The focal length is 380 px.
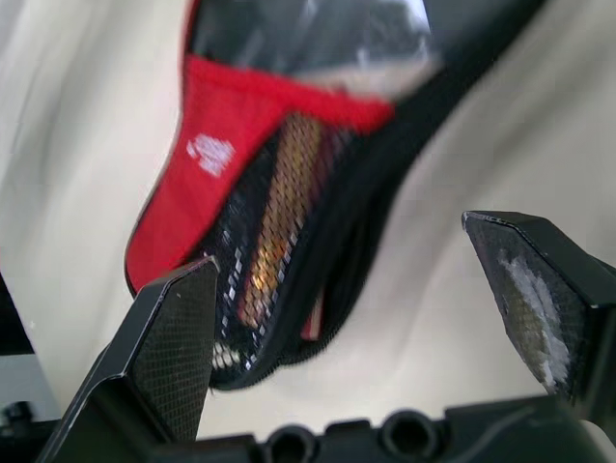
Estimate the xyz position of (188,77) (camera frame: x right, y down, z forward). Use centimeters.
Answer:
(-5.8, -7.5, 18.4)

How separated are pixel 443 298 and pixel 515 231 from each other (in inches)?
2.00

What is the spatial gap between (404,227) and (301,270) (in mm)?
39

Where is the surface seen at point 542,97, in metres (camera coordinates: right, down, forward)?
(0.073, -0.042, 0.119)

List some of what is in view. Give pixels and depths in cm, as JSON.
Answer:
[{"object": "paddle handle", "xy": [271, 223], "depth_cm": 14.5}]

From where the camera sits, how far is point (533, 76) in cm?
12.0

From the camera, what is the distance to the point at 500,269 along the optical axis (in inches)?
3.38

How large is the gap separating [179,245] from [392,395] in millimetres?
109

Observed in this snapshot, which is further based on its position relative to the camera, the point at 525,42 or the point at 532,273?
the point at 525,42

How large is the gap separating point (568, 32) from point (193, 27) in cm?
15.9

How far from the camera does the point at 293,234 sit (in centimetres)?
14.1

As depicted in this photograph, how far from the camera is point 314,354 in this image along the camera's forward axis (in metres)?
0.140

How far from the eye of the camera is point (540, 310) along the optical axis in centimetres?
7.2

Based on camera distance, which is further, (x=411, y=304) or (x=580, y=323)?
(x=411, y=304)

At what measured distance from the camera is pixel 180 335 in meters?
0.076

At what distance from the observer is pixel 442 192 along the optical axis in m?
0.128

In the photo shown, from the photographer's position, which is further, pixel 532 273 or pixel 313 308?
pixel 313 308

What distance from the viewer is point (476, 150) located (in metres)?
0.124
